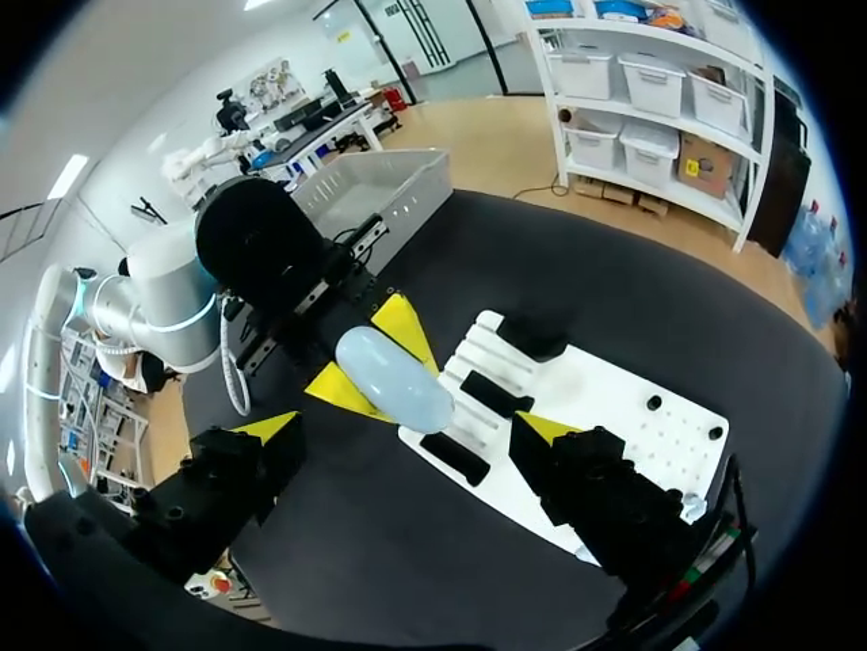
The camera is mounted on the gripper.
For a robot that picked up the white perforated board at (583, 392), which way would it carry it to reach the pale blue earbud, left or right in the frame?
left
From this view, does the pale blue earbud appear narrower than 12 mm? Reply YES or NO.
NO
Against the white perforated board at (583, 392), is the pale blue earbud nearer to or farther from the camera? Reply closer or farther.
closer
